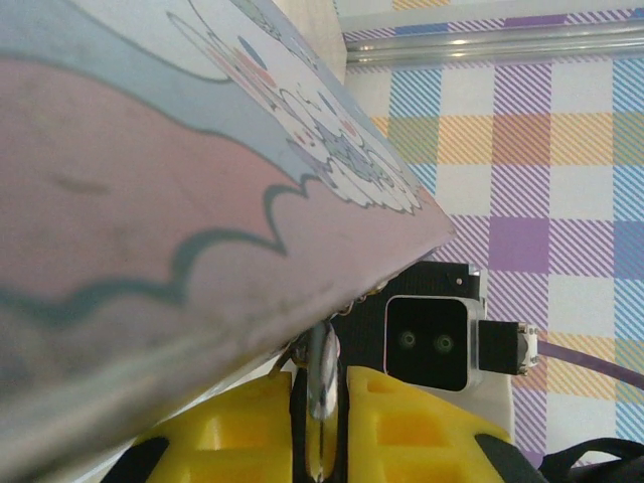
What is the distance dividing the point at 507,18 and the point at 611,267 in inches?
16.58

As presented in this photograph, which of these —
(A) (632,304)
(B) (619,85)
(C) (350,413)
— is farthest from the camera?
(B) (619,85)

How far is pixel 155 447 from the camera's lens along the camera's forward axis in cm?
6.0

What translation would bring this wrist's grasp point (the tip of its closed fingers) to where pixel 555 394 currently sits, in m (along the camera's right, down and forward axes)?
(0.353, 0.190, 0.484)

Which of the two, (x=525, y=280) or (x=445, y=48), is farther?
(x=445, y=48)

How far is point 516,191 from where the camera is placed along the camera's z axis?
2.090 ft

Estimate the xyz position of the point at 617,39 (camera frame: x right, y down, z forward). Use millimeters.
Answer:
(471, -318, 613)

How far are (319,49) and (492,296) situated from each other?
0.447 meters

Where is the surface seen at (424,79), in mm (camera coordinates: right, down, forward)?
(194, -293, 706)

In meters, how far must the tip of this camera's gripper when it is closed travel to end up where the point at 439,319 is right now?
0.108

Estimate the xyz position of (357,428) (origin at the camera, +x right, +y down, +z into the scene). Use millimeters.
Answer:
(7, 32, 67)

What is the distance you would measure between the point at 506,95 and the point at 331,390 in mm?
731

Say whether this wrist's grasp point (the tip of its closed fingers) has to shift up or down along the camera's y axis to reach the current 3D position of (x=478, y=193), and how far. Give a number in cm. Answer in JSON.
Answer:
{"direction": "up", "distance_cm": 11.6}

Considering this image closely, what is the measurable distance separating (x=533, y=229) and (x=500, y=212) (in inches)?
2.20

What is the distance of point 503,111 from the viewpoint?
663mm

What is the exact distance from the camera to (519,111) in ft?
2.154

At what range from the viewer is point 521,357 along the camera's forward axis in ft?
0.574

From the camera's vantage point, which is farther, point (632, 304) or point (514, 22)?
point (514, 22)

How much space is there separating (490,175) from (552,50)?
0.225m

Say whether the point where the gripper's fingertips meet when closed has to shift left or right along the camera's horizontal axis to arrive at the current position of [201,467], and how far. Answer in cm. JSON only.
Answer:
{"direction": "left", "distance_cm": 1.8}

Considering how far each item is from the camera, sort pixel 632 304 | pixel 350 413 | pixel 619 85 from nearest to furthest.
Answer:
pixel 350 413, pixel 632 304, pixel 619 85

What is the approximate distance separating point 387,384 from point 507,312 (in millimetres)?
607

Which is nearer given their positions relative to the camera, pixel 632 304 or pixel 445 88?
pixel 632 304

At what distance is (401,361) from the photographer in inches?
7.60

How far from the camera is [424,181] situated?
0.677 meters

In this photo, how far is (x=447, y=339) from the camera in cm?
18.1

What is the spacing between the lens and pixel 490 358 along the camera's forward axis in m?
0.176
